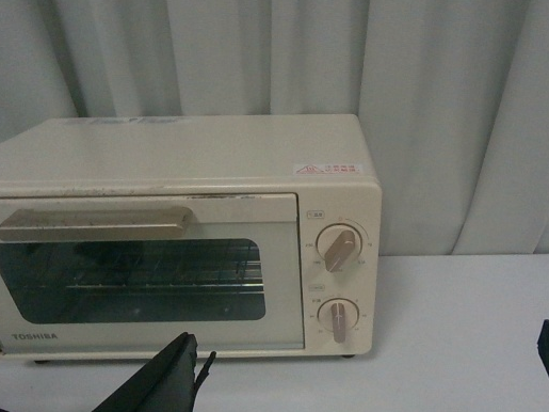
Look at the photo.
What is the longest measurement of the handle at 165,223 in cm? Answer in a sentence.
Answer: It measures roughly 13.2 cm.
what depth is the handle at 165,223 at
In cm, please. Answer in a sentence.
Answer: I'd say 29.3 cm.
